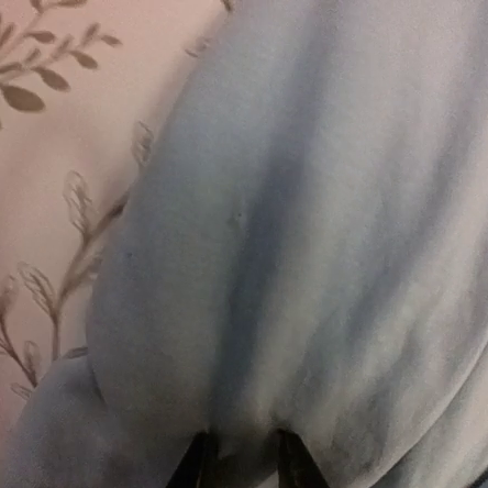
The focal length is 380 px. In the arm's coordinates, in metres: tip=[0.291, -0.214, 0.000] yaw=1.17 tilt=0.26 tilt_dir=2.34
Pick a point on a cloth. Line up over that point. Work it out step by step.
Cloth: pixel (354, 253)
Going straight down, the gripper lands at: (248, 448)
Gap right in the picture ≈ 0.024 m
Gap up in the picture ≈ 0.054 m
Picture right, in the arm's axes = (cos(yaw), sin(yaw)) = (cos(1.17), sin(1.17)) = (0.390, 0.921)
Picture up, in the arm's axes = (-sin(yaw), cos(yaw)) = (-0.921, 0.390)
Move = gap right · picture right + gap up · picture up = 0.024 · (0.390, 0.921) + 0.054 · (-0.921, 0.390) = (-0.040, 0.043) m
Target = tip + move = (0.291, -0.214) + (-0.040, 0.043) = (0.251, -0.171) m
Distance to move = √((-0.040)² + 0.043²) = 0.059 m
Lined up already (within 0.02 m)? 0.059 ≥ 0.02, so no
